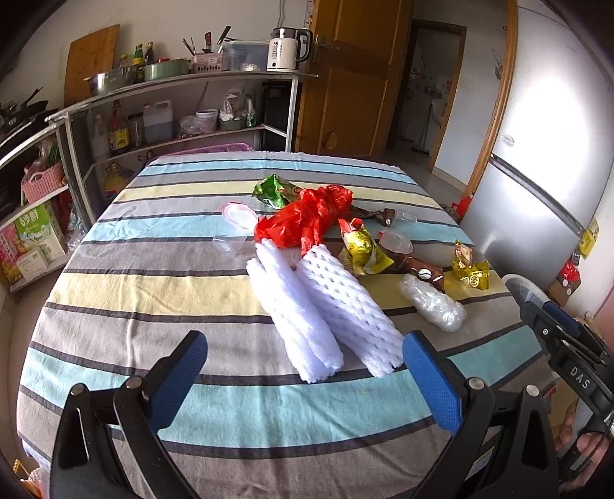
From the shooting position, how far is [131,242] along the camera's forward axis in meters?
0.22

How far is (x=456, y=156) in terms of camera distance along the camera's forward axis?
1971mm

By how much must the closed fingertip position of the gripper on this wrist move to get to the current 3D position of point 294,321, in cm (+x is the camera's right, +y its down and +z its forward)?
(-0.6, 0.4, 2.4)

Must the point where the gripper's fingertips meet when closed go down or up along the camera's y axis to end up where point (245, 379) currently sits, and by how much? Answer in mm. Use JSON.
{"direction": "down", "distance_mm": 43}

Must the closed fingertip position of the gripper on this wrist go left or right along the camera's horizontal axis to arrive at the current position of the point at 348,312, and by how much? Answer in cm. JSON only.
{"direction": "right", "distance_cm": 3.2}

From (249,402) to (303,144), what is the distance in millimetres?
1353

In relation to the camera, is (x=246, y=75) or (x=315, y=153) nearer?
(x=246, y=75)

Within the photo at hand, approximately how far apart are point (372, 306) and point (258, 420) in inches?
4.26

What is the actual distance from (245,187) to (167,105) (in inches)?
39.20

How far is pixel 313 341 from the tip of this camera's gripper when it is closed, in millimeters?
19

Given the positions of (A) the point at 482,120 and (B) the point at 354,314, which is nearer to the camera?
(B) the point at 354,314

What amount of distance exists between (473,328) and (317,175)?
1.132 ft

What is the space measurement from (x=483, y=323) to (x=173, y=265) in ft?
1.09

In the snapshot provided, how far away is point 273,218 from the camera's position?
223mm

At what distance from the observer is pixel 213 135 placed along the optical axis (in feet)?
3.52

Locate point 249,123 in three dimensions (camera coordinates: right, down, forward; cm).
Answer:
(-30.4, -79.0, 113.0)

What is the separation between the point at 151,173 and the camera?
0.36 metres

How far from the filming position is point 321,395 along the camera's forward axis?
0.14m

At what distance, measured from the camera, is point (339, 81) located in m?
1.04

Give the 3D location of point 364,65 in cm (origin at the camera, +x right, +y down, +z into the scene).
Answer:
(37.1, -120.4, 101.4)

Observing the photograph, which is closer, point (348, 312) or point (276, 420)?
point (276, 420)

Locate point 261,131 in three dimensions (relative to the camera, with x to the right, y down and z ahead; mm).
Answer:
(-252, -802, 1260)

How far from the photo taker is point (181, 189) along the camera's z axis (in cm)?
32.1

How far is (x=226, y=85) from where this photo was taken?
1010mm

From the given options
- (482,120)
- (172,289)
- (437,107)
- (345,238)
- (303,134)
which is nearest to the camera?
(172,289)

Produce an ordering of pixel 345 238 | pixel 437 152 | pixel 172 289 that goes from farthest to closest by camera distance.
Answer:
pixel 437 152 > pixel 345 238 > pixel 172 289

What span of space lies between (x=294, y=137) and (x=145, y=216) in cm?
116.1
